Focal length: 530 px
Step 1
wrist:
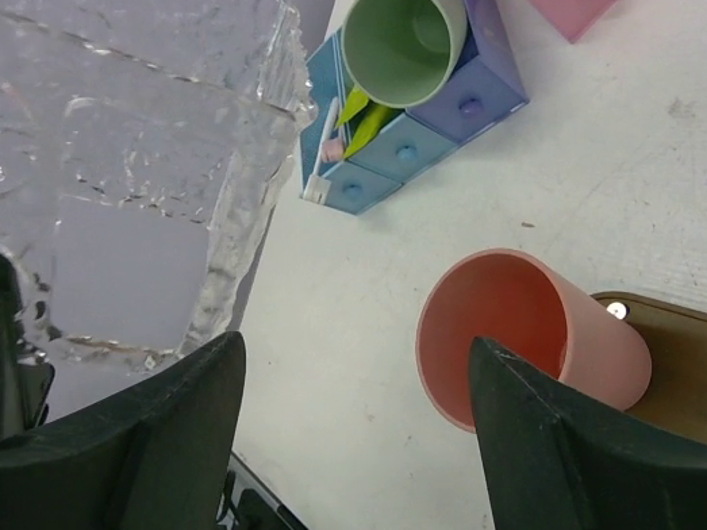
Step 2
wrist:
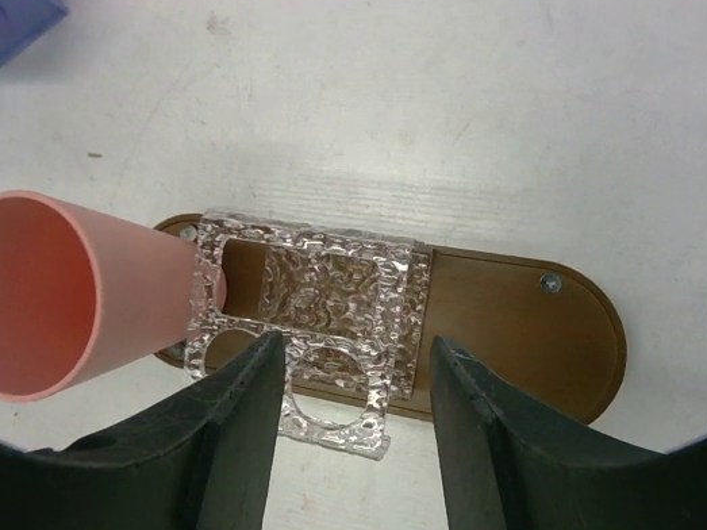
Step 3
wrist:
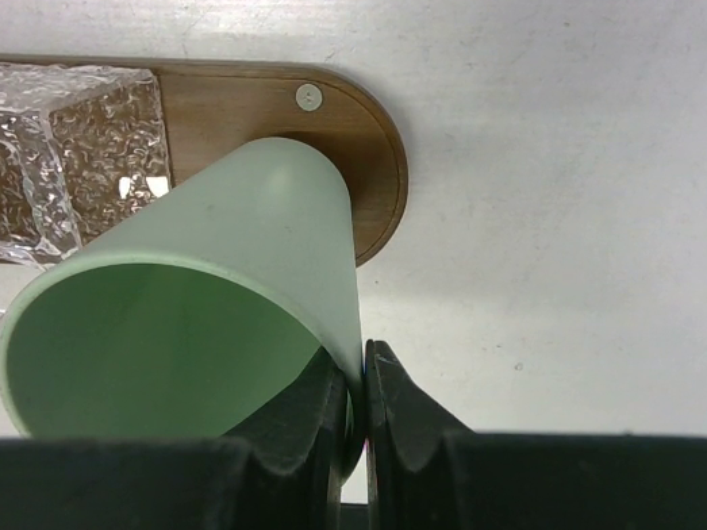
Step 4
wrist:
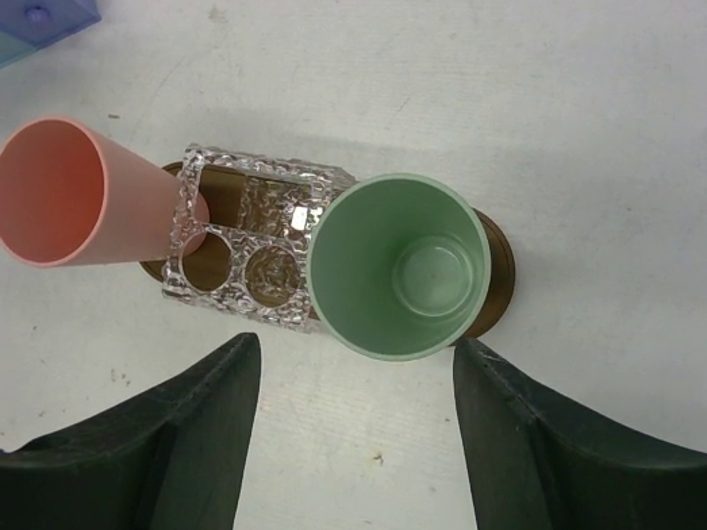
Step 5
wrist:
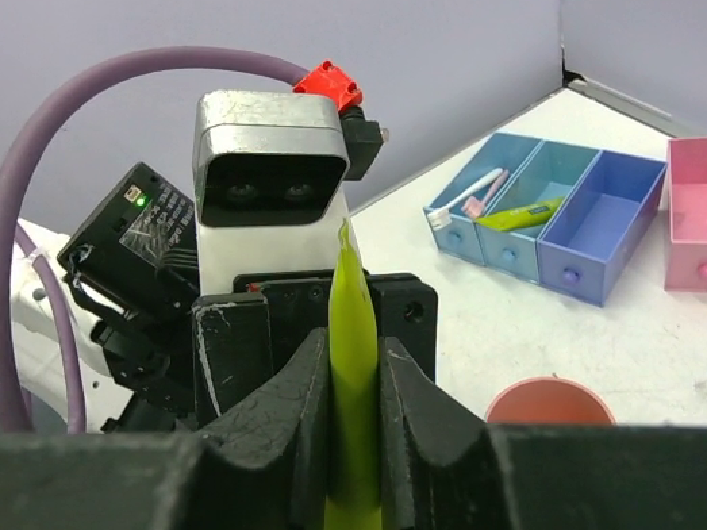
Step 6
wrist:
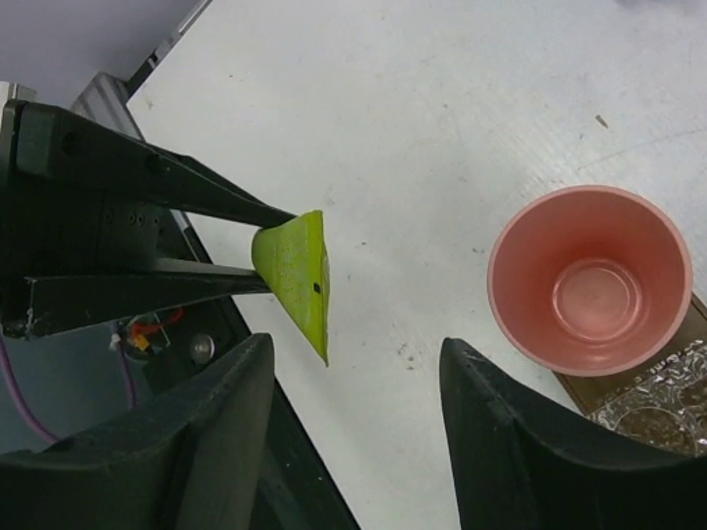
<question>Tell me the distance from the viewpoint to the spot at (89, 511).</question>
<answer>~2.0 inches</answer>
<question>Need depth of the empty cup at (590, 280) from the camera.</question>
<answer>~14.0 inches</answer>
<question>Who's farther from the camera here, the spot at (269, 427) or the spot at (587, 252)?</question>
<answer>the spot at (269, 427)</answer>
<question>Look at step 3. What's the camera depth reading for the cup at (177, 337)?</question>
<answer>~7.2 inches</answer>
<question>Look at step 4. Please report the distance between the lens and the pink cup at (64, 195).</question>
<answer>~14.2 inches</answer>
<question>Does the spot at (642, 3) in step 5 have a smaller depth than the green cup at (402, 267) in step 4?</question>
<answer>no</answer>
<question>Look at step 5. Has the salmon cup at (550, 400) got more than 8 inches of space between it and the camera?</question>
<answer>yes</answer>
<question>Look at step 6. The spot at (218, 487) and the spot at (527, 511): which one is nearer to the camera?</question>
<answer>the spot at (527, 511)</answer>
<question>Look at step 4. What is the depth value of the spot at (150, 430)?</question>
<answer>~3.1 inches</answer>
